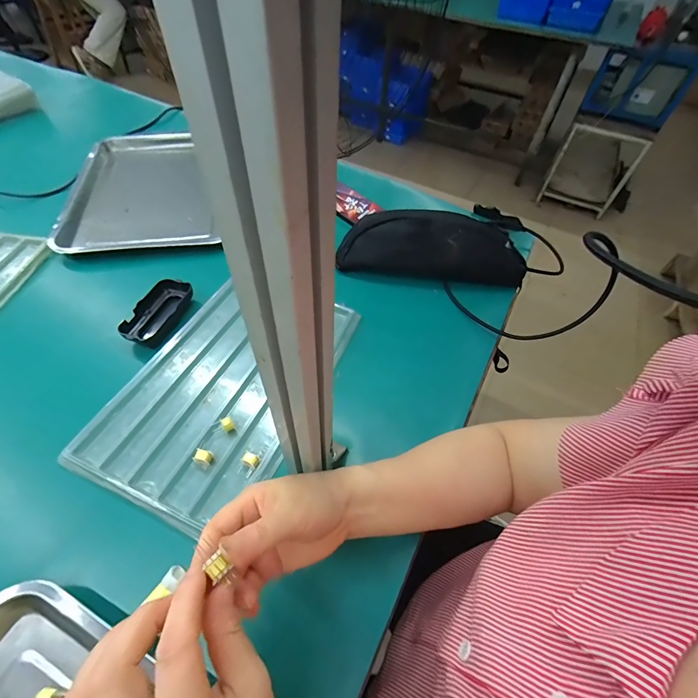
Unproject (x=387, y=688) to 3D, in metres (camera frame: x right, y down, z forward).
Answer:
(0.038, 0.342, 0.352)

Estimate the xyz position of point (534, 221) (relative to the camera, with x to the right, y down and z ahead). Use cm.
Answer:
(103.9, -71.4, 195.6)

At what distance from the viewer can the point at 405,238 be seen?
51.1cm

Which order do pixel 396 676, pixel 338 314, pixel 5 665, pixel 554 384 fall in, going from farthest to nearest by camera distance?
pixel 554 384, pixel 338 314, pixel 396 676, pixel 5 665

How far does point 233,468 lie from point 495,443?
0.27 meters

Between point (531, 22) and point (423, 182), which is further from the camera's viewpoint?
point (423, 182)

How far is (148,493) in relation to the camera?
343 mm

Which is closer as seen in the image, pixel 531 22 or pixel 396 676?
pixel 396 676

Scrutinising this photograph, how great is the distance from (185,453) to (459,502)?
27.9cm

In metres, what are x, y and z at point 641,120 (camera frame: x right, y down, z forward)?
(1.504, -1.174, 1.796)

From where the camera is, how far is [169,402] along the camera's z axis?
1.359 feet

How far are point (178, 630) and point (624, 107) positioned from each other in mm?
2560

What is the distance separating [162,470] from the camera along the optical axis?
1.192ft

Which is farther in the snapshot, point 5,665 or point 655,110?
point 655,110

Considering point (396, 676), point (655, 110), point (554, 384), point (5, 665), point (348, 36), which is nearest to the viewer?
point (5, 665)

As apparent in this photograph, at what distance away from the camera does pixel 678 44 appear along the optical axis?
1.50m

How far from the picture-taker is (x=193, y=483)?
0.36m

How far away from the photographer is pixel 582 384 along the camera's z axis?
50.17 inches

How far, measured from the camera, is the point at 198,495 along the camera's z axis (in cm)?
34.7

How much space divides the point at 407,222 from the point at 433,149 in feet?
7.16

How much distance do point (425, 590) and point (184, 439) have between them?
12.74 inches

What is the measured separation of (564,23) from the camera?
1.57 m

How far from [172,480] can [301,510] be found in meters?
0.20
